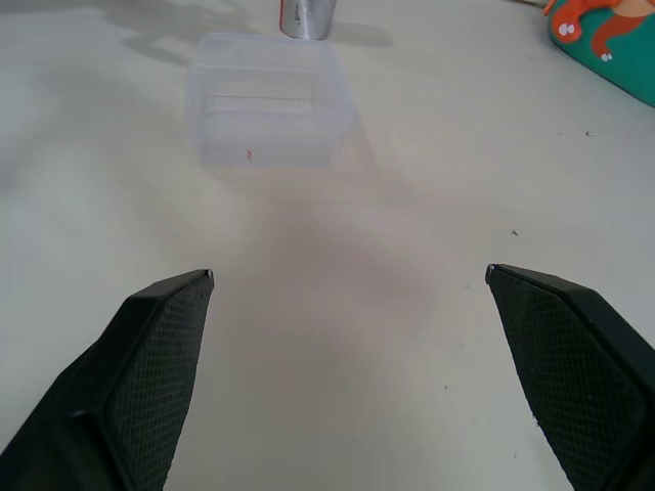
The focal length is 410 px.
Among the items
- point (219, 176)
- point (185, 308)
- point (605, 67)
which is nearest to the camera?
point (185, 308)

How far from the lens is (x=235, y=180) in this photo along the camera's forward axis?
0.269m

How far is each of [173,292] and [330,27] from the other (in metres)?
0.427

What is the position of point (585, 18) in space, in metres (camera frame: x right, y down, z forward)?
(0.320, -0.274, 0.483)

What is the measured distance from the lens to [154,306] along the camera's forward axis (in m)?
0.073

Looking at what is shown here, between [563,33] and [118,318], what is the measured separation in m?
0.619

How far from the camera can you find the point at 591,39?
48.5 cm

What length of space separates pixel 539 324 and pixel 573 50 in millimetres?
564

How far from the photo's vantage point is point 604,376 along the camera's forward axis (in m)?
0.064

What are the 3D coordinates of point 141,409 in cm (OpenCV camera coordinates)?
(-2.9, 2.6, 6.5)

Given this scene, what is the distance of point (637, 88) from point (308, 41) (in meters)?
0.381

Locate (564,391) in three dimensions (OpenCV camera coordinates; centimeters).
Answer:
(4.4, 2.6, 7.3)

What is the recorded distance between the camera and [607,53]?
0.474 metres

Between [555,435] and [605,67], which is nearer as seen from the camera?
[555,435]

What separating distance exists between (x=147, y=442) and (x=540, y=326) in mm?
76

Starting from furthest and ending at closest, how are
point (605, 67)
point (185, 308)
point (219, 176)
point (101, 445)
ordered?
point (605, 67) > point (219, 176) > point (185, 308) > point (101, 445)

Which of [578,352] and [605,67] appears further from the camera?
[605,67]

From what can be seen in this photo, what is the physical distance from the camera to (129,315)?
2.79 inches

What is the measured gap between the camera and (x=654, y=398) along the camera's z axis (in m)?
0.057

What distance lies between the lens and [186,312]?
8.5 centimetres

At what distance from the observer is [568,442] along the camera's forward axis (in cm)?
7.1

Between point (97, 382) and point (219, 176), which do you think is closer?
point (97, 382)
